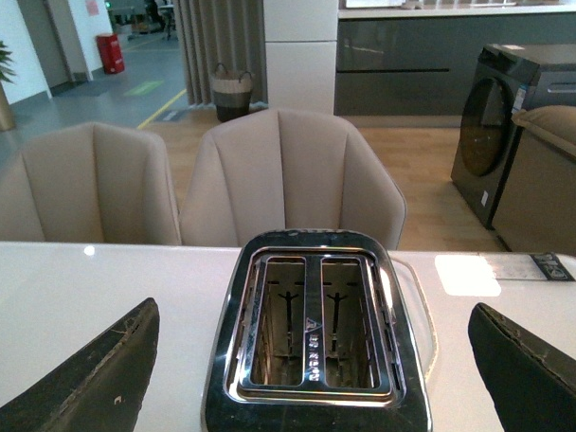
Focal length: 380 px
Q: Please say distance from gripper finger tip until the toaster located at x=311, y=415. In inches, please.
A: 6.3
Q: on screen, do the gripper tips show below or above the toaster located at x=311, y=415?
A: above
